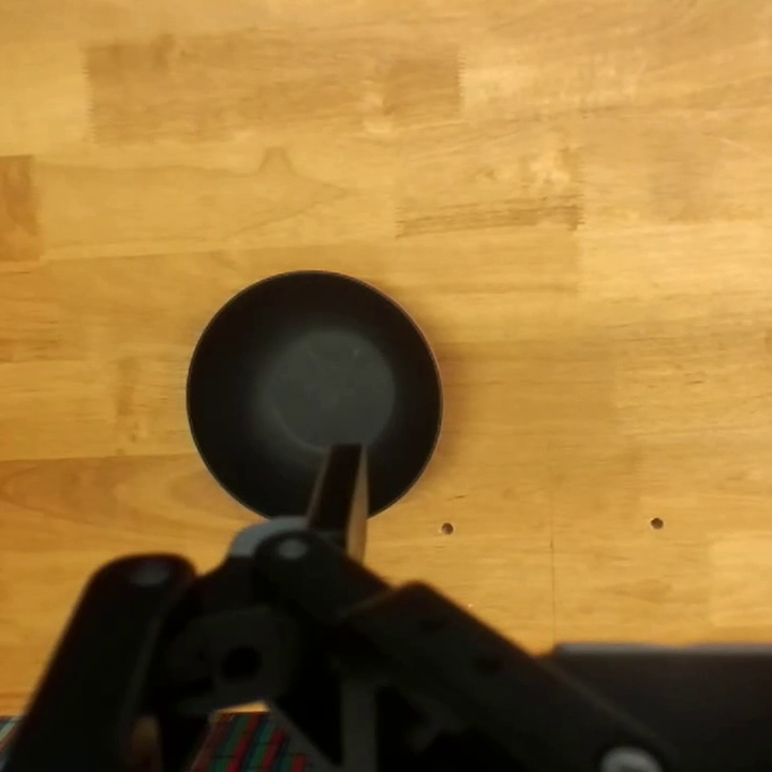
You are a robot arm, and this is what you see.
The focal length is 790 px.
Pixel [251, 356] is 1.6 cm above the table.
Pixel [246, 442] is 2.1 cm above the table.
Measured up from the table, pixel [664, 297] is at 0.0 cm.
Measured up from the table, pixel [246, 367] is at 1.6 cm.
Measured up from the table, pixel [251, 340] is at 2.1 cm.
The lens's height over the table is 58.3 cm.
